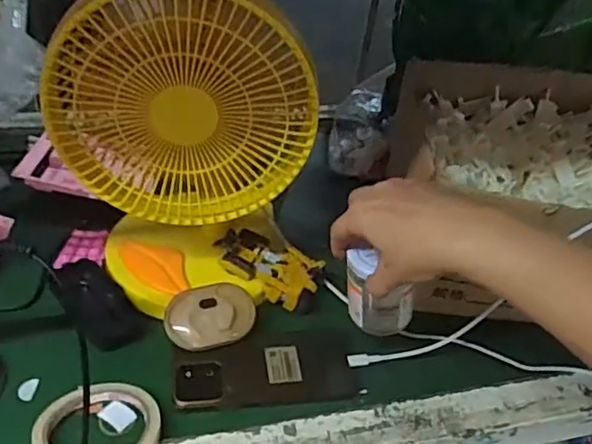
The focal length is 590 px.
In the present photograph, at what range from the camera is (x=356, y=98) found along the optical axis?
93.1 cm

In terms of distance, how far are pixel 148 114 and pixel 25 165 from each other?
29.5 cm

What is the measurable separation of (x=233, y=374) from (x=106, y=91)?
0.27 metres

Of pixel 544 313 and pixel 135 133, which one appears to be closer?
pixel 544 313

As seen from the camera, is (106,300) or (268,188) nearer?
(268,188)

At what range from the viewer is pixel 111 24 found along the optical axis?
1.379 feet

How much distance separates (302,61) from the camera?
1.488ft

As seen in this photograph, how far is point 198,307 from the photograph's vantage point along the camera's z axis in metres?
0.57

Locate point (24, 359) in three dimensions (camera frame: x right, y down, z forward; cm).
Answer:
(-24.7, 12.5, 53.4)

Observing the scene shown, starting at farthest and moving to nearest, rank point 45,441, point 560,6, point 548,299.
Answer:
1. point 560,6
2. point 45,441
3. point 548,299

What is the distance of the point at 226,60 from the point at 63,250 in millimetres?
320

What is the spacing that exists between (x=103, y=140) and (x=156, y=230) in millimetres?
185

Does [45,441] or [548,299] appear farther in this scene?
[45,441]

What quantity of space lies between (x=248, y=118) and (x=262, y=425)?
0.859 feet

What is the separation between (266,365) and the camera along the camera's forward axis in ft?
1.83

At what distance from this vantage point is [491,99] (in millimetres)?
714

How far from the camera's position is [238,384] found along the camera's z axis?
21.18 inches

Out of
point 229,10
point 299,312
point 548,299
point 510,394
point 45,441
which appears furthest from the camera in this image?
point 299,312

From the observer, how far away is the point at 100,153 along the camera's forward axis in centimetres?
49.4

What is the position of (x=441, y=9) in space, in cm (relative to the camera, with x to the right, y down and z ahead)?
(19.1, -27.9, 77.8)

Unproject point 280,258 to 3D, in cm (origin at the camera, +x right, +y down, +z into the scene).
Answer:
(-1.7, 4.0, 63.2)

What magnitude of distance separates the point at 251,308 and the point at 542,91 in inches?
17.29

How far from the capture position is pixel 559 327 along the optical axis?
0.36 m
